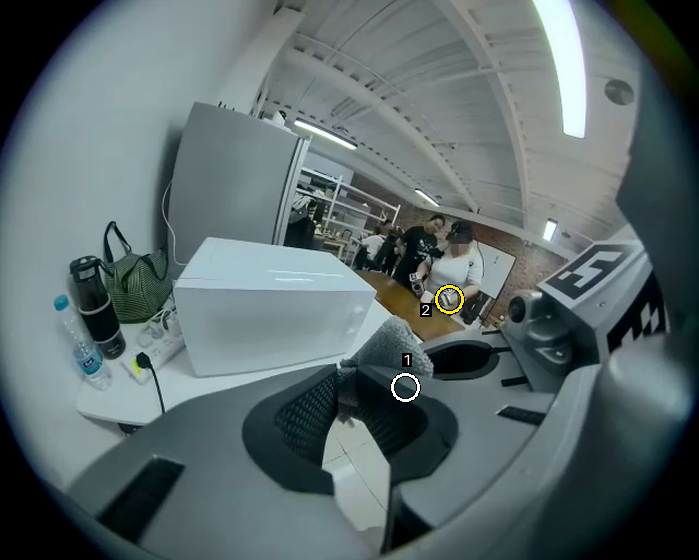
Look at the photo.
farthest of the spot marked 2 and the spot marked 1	the spot marked 2
